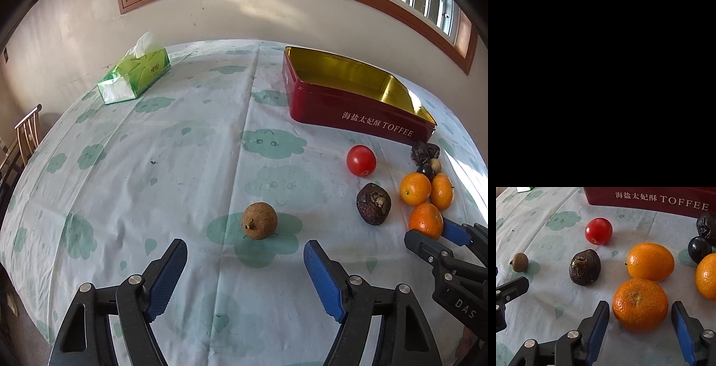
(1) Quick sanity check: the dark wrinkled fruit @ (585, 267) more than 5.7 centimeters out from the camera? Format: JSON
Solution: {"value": true}
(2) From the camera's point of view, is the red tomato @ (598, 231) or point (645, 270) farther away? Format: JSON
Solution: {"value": "red tomato @ (598, 231)"}
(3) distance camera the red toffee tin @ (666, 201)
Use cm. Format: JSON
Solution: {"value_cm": 15.8}
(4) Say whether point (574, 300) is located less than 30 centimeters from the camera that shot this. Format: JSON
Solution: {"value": true}
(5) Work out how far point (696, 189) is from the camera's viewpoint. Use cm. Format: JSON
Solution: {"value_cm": 12.5}
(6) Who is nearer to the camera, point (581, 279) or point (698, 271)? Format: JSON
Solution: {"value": "point (698, 271)"}
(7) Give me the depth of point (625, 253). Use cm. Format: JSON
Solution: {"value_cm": 16.0}
